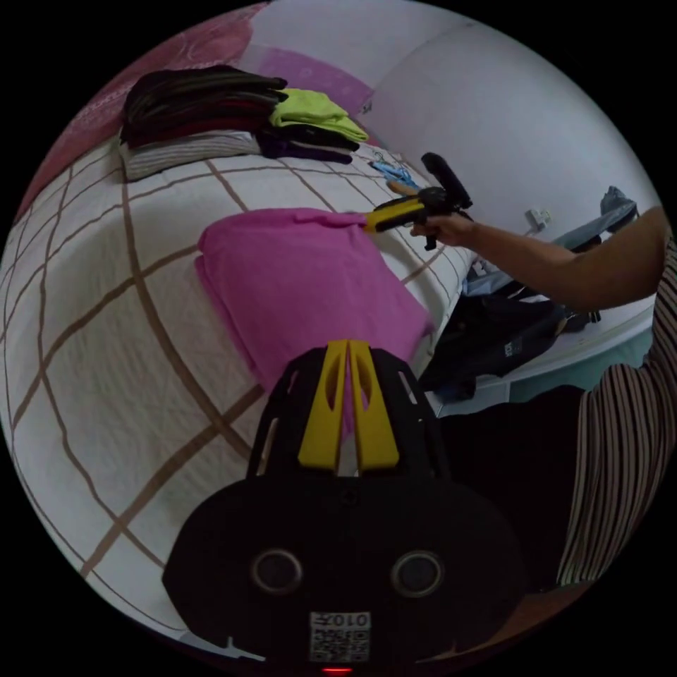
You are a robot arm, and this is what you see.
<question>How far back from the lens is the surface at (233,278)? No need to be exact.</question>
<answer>19 cm.</answer>
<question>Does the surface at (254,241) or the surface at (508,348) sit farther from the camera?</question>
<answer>The surface at (508,348).</answer>
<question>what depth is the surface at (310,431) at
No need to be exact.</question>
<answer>7 cm.</answer>
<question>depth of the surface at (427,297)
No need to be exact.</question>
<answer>46 cm.</answer>
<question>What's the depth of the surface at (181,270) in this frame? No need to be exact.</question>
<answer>19 cm.</answer>
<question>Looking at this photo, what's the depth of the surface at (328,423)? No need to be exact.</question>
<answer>7 cm.</answer>
